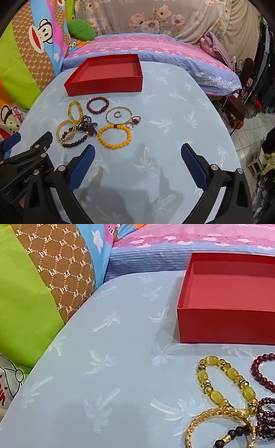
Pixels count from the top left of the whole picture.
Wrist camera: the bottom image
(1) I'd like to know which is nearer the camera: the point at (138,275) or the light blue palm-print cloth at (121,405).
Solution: the light blue palm-print cloth at (121,405)
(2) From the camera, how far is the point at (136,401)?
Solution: 239 mm
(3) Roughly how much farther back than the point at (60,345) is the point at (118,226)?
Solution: 366 mm
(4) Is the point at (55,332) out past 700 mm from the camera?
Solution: no
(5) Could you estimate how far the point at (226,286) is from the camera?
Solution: 416 mm
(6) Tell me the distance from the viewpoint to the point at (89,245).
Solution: 489 mm
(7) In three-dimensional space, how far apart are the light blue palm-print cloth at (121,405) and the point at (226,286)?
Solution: 299 mm
